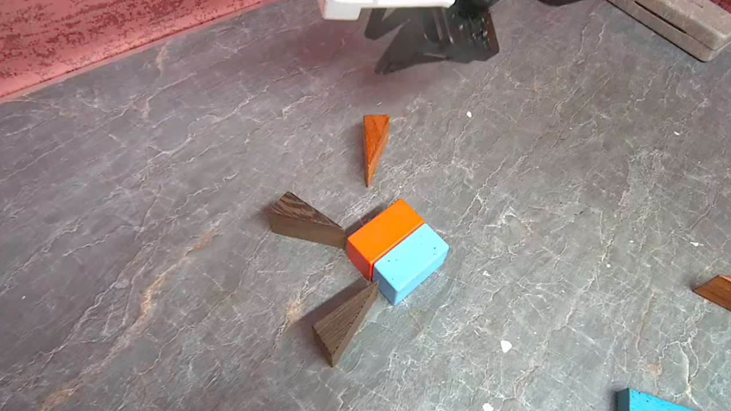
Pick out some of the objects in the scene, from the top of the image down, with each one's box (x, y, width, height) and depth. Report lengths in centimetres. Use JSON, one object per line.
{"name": "orange block", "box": [364, 115, 25, 72], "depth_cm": 39.1}
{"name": "orange block", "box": [346, 200, 78, 80], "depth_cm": 30.9}
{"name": "light blue block", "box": [374, 224, 75, 80], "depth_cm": 30.4}

